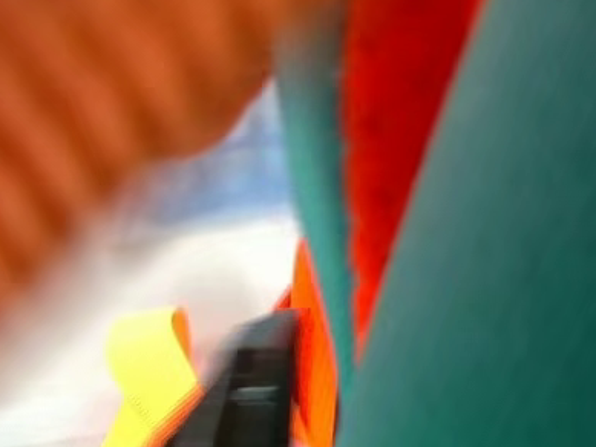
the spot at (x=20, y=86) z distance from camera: 5.9 cm
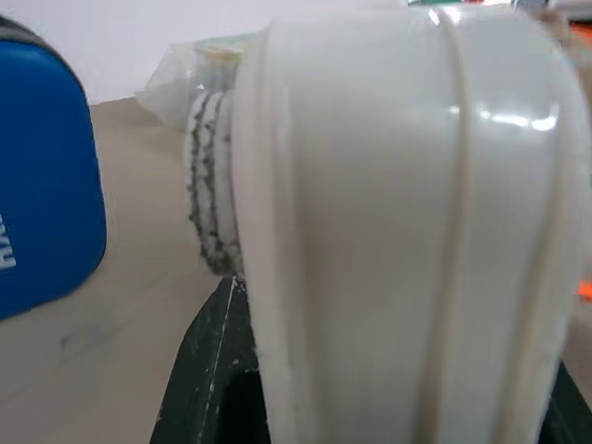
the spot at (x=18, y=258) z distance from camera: 30.0 cm
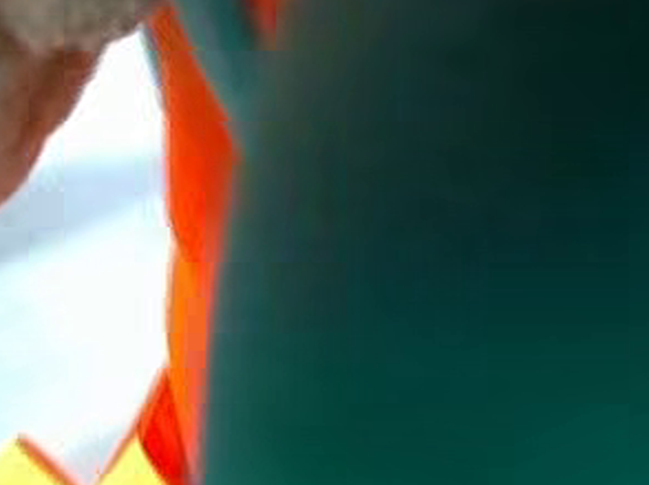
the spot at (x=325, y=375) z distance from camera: 5.1 cm
